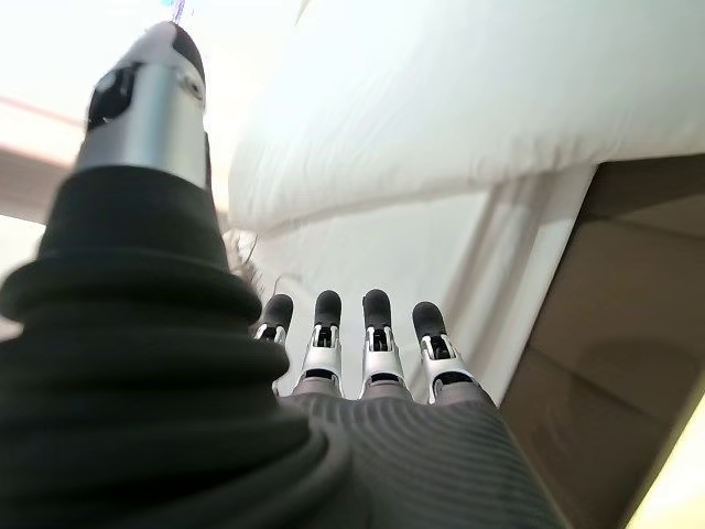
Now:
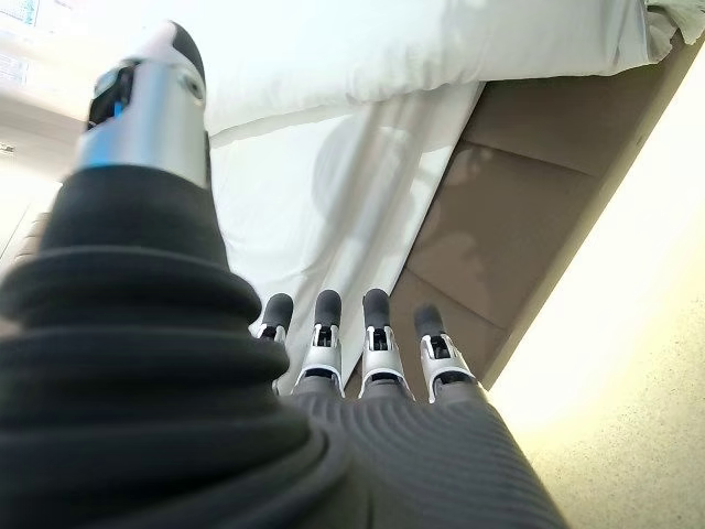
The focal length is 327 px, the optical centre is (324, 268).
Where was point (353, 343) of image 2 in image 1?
hidden
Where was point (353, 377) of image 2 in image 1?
hidden
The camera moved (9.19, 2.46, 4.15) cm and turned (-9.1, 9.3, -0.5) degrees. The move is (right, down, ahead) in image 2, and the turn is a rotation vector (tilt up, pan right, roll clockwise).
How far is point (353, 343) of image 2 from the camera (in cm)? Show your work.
Same point in image 1: hidden, so can't triangulate
Estimated depth ≈ 55.3 cm
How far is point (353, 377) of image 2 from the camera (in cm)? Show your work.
Same point in image 1: hidden, so can't triangulate
Estimated depth ≈ 57.6 cm
